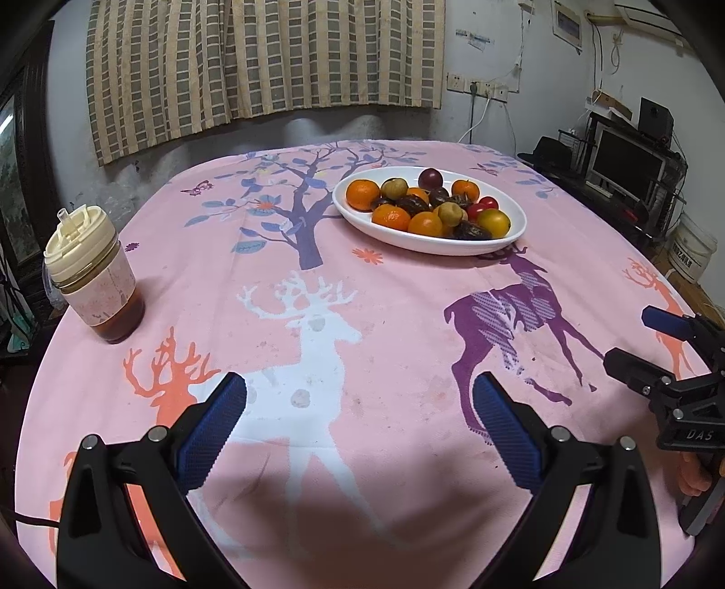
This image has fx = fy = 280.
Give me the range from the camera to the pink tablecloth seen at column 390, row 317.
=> Roughly 8.8 inches
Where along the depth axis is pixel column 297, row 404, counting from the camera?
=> Roughly 6.6 inches
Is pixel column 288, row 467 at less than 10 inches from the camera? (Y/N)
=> Y
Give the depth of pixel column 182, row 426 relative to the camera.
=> Roughly 2.7 inches
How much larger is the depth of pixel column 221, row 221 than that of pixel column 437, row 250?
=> Roughly 3.5 inches
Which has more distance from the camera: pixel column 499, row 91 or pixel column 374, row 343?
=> Pixel column 499, row 91
